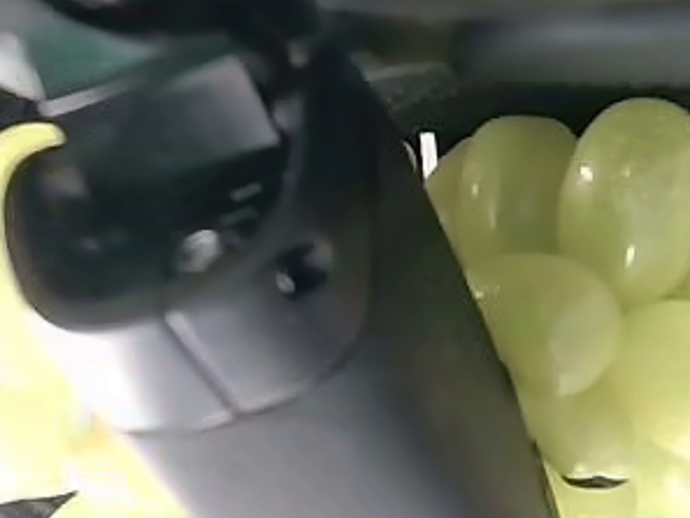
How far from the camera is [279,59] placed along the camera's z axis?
6.0 centimetres

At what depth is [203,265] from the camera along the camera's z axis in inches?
2.29

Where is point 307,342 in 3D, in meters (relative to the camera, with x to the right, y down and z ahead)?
(-0.003, 0.007, 0.059)

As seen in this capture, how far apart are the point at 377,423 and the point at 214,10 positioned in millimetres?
36

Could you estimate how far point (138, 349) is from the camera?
2.31 inches

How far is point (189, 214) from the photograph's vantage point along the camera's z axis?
6.3 centimetres

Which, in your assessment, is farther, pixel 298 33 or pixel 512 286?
pixel 512 286

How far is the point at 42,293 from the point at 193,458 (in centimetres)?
1.9

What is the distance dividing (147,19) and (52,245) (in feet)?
0.063

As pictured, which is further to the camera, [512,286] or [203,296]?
[512,286]

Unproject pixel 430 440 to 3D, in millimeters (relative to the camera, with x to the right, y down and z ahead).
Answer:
(8, 17, 64)

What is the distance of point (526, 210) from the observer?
9.7cm

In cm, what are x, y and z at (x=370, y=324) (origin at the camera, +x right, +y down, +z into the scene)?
(0.2, 0.6, 6.1)

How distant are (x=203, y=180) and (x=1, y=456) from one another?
0.248 ft

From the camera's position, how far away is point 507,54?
6.4cm

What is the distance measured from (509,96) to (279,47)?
0.037 metres

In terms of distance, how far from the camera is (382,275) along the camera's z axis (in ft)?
0.205

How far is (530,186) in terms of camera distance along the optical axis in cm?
9.7

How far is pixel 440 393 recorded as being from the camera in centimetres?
6.5

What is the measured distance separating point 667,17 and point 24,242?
0.055 m

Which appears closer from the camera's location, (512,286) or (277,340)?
(277,340)
